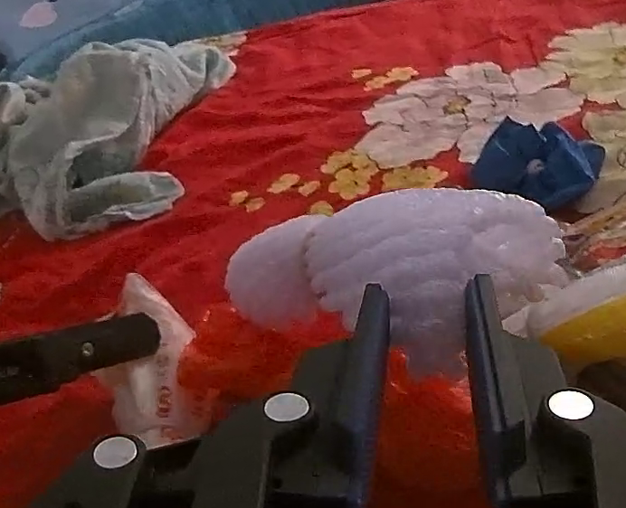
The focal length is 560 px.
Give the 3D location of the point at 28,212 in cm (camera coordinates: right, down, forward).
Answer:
(-26.5, -2.8, 46.7)

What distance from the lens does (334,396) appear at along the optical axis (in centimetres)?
8.8

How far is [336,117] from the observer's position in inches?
17.67

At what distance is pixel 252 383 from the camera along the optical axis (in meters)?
0.20

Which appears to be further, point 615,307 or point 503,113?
point 503,113

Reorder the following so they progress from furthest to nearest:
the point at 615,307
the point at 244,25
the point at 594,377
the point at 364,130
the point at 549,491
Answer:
the point at 244,25, the point at 364,130, the point at 594,377, the point at 615,307, the point at 549,491

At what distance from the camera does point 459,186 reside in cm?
32.3

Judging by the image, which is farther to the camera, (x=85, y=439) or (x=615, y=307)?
(x=85, y=439)

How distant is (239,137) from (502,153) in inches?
9.71

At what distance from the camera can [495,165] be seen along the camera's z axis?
0.29m

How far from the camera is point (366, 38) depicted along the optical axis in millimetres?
570

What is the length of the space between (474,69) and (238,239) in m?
0.25

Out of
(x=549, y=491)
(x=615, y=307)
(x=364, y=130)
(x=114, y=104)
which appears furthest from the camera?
(x=114, y=104)

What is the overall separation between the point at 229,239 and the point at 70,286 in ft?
0.43

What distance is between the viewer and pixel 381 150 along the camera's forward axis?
38.2 centimetres

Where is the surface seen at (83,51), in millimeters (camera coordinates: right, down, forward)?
(-240, -192, 506)

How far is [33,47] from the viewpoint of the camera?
2094mm

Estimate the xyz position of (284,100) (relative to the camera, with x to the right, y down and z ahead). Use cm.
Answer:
(-2.8, -13.9, 49.8)

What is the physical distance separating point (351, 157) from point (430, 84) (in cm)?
11.4

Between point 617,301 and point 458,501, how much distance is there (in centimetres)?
9.2

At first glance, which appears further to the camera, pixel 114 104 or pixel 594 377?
pixel 114 104

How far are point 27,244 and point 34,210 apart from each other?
0.03 metres

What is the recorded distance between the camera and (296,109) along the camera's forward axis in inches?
18.75
